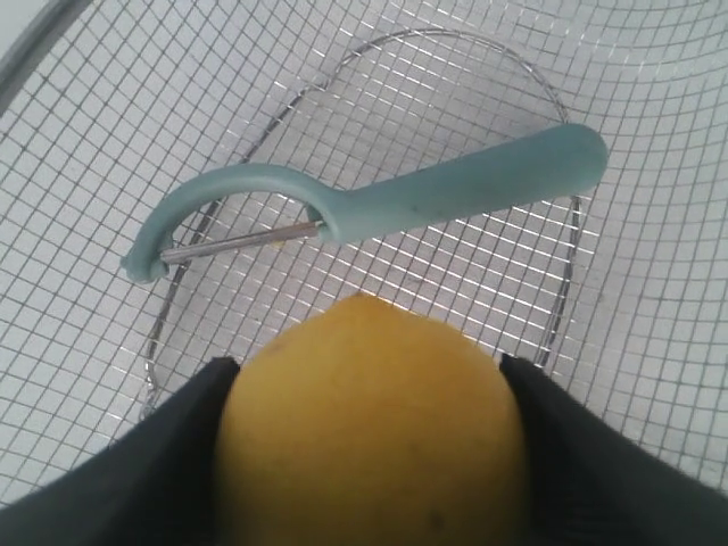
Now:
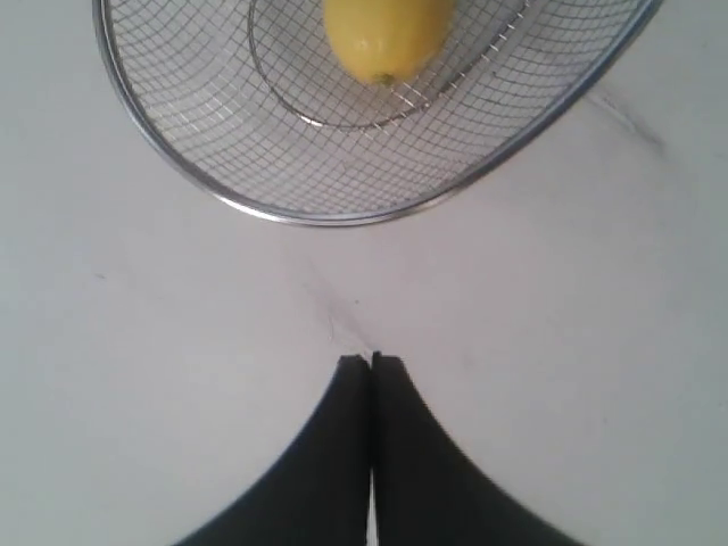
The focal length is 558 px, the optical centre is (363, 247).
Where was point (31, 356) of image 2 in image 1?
out of view
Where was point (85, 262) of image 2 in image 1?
out of view
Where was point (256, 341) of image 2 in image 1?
out of view
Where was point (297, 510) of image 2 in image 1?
on the gripper
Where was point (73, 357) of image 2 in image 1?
out of view
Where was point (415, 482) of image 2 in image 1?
on the gripper
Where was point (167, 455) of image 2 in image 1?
out of view
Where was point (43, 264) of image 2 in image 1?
out of view
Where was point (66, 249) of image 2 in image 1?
out of view
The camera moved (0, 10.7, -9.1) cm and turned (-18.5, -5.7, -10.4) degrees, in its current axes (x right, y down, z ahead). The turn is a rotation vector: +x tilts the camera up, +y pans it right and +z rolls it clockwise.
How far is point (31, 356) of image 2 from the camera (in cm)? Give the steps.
Same point in image 1: out of view, so can't triangulate
Estimated depth ≈ 30.0 cm
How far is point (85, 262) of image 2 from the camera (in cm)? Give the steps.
Same point in image 1: out of view, so can't triangulate
Estimated depth ≈ 29.8 cm
